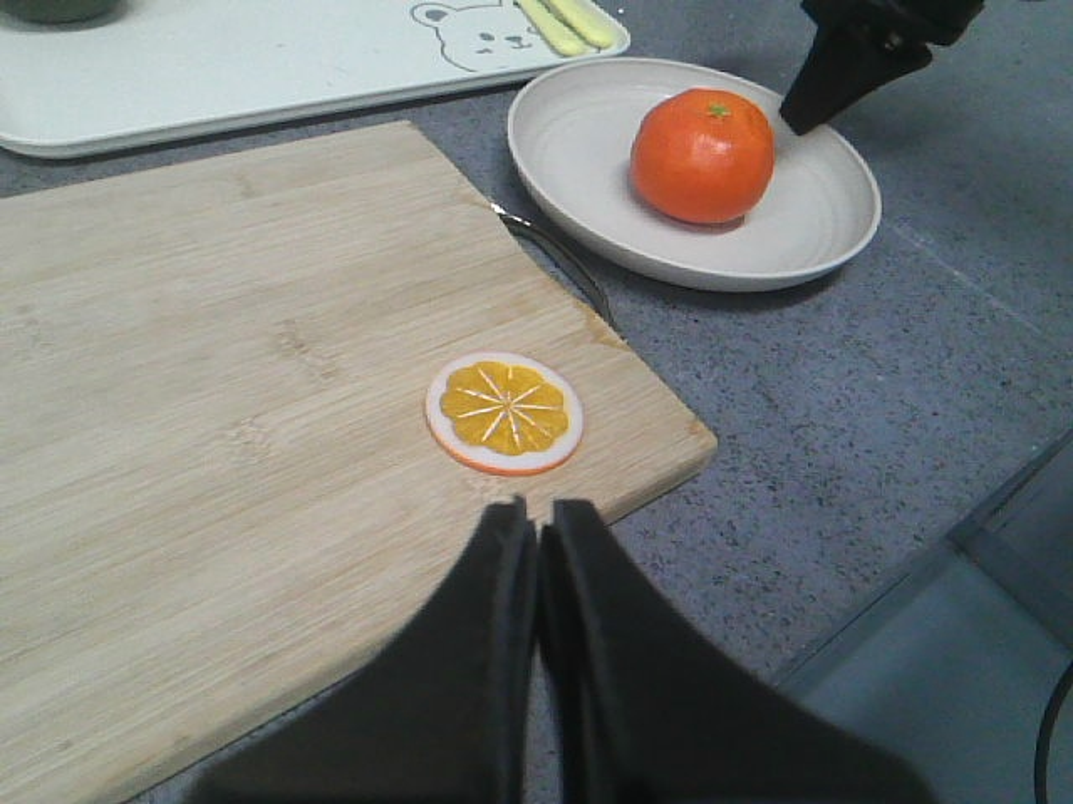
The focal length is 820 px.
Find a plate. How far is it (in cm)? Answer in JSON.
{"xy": [575, 116], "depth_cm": 47.9}
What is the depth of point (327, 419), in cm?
29.1
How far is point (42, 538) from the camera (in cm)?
24.5
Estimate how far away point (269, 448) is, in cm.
28.0
